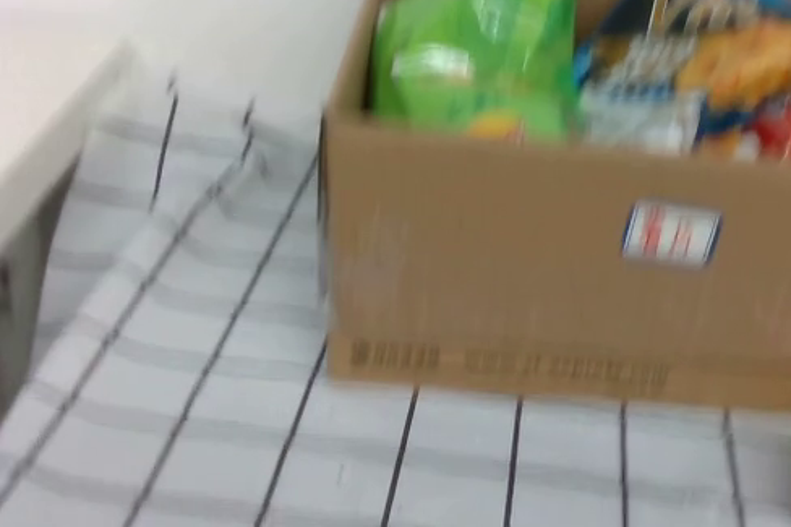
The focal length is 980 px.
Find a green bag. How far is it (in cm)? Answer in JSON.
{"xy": [474, 47], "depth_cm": 47.6}
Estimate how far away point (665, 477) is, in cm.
42.1
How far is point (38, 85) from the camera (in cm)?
49.0
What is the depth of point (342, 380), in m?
0.437
